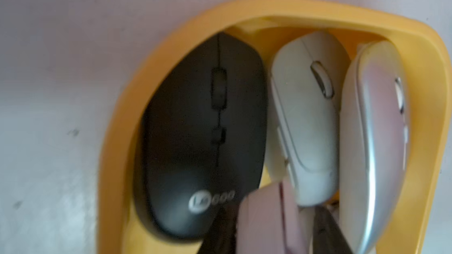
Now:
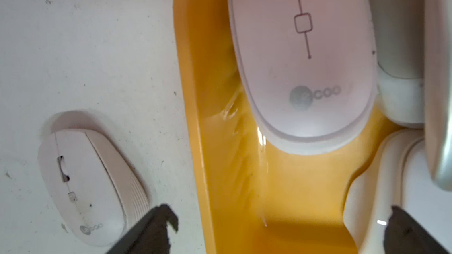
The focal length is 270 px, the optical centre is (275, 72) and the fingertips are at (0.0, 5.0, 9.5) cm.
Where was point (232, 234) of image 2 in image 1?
out of view
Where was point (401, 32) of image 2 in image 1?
[316, 133]
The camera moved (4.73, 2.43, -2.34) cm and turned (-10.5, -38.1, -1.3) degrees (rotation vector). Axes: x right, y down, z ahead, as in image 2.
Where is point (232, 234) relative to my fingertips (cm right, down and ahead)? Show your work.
Match in image 1: out of view, so can't triangulate
Depth by eye ≈ 16.3 cm
Right of the camera ≈ -2.6 cm
Down from the camera ≈ 9.2 cm
Offset = (right, down, depth) − fingertips = (-2.6, 9.2, 16.3) − (0.0, 5.0, 9.5) = (-2.6, 4.2, 6.8) cm
Would the fingertips close on that exact spot? no
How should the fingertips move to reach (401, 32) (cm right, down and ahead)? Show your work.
Match in image 1: (316, 133)
Lens distortion: small
With the camera's turn undone = (316, 133) rotated by (10.5, 38.1, 1.3) degrees = (554, 99)
Shift in x = 554 − 401 = 153 px
Pixels from centre = 554 − 275 = 279 px
Depth = (focal length × move right − pixels from centre × move ahead) / shift = (270 × 4.73 − 279 × (-2.34)) / 153 = (1277.1 − (-652.86)) / 153 = 1929.96 / 153 = 12.6 cm
Right of the camera = (x − centre x) × depth / focal length = (401 − 275) × 12.6 / 270 = 5.9 cm
Down from the camera = (y − centre y) × depth / focal length = (32 − 72) × 12.6 / 270 = -1.9 cm
Offset = (right, down, depth) − fingertips = (5.9, -1.9, 12.6) − (0.0, 5.0, 9.5) = (5.9, -6.9, 3.1) cm
Would the fingertips close on that exact spot? no
